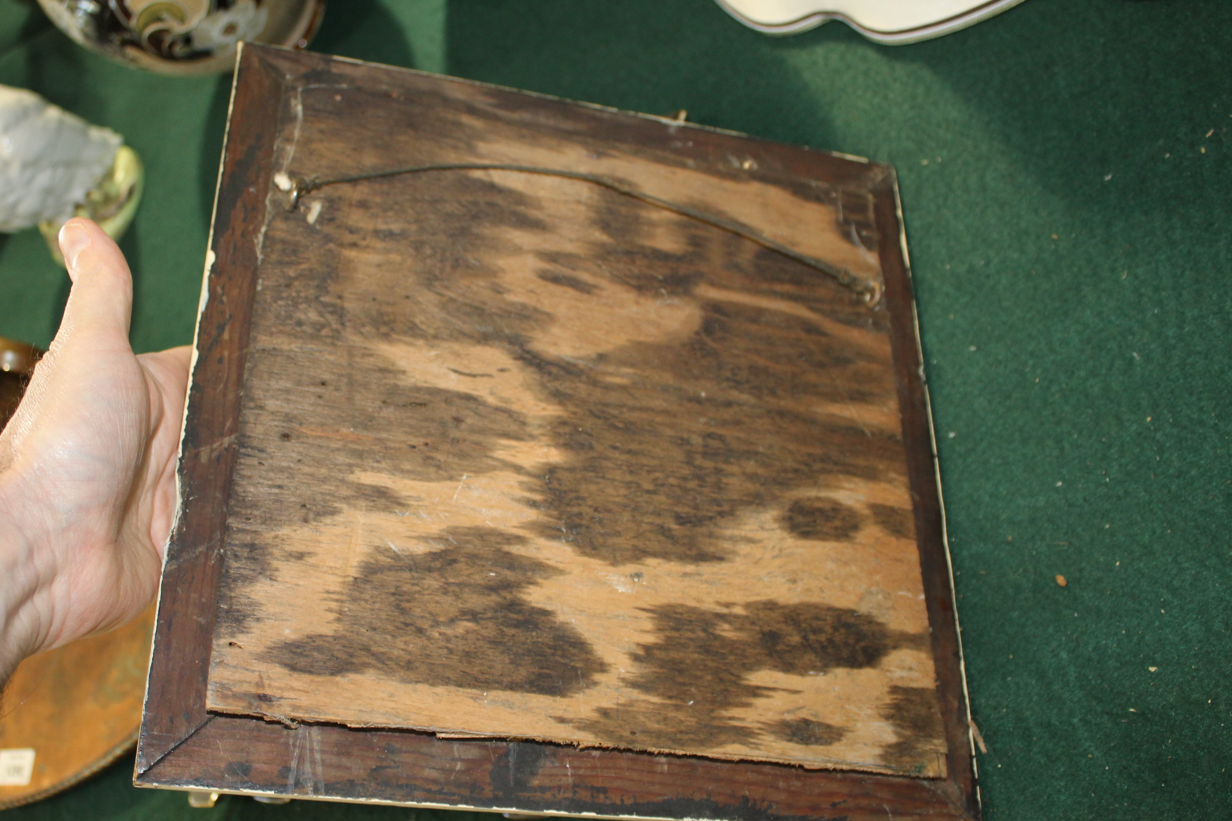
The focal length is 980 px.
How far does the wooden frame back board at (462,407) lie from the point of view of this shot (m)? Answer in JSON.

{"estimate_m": 0.395}

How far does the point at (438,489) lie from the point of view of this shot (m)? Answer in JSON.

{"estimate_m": 0.383}

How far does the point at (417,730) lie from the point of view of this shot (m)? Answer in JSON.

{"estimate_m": 0.359}

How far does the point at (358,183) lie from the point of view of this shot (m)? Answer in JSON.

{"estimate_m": 0.417}

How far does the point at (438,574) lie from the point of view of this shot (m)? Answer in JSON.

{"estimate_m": 0.374}

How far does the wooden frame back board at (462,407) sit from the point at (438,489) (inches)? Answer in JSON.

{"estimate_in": 1.4}

